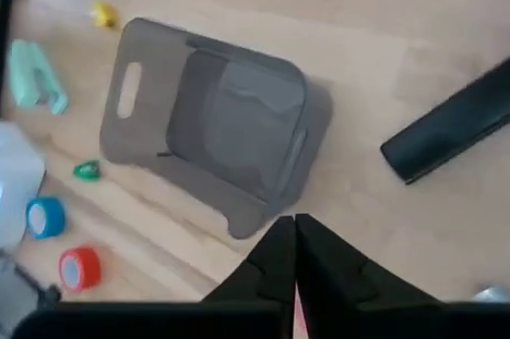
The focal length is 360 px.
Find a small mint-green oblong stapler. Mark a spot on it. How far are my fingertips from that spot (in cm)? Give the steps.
Where the fingertips would meet: pixel (292, 228), depth: about 10.9 cm
Small mint-green oblong stapler: pixel (34, 83), depth: about 47.8 cm
Ahead = object depth - fingertip depth = 47.8 - 10.9 = 36.9 cm
Right of the fingertips: about -31.6 cm
Down from the fingertips: about -13.4 cm
Total distance = sqrt(ahead^2 + right^2 + down^2) = sqrt(36.9^2 + (-31.6)^2 + (-13.4)^2) = 50.4 cm
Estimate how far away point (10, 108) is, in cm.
58.2
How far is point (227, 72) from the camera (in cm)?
36.1
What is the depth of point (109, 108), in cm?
33.9
